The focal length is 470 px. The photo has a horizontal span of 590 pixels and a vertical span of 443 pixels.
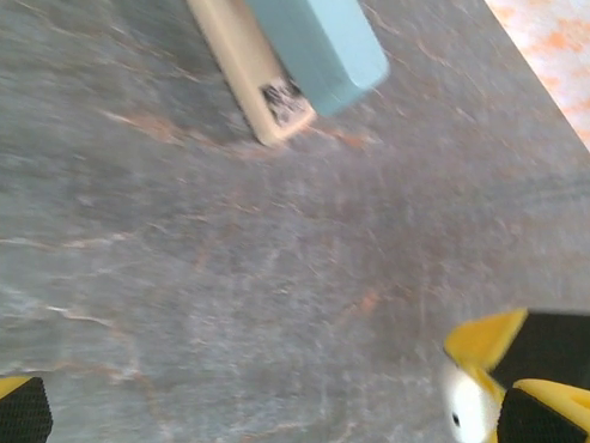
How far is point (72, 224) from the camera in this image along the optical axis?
0.17 m

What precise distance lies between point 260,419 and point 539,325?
13.2 centimetres

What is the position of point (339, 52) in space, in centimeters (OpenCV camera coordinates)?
(1.8, -6.9, 19.4)

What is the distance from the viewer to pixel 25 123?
0.16 m

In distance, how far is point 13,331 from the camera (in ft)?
0.50

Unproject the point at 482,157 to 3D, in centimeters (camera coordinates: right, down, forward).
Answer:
(16.9, -5.8, 43.5)

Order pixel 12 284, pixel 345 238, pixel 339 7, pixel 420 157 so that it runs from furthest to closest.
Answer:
1. pixel 420 157
2. pixel 345 238
3. pixel 339 7
4. pixel 12 284

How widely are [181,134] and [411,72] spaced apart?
0.721 feet

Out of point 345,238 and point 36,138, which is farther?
point 345,238

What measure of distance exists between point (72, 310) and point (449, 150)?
0.32 m

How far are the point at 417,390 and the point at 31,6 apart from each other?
30.2cm

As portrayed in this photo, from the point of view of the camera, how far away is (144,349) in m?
0.18

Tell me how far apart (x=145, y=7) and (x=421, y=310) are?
0.835 feet

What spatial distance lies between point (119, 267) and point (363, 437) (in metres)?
0.18

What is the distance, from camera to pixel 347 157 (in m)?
0.29

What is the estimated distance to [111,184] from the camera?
7.24 inches

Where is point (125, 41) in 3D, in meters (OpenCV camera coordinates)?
(-0.072, -0.076, 0.196)

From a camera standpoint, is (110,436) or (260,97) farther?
(260,97)

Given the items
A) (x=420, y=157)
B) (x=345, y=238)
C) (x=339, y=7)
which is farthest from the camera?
(x=420, y=157)

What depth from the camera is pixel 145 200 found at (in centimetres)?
19.4

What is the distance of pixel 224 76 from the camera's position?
0.759 feet

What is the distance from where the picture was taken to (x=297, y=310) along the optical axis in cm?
24.8
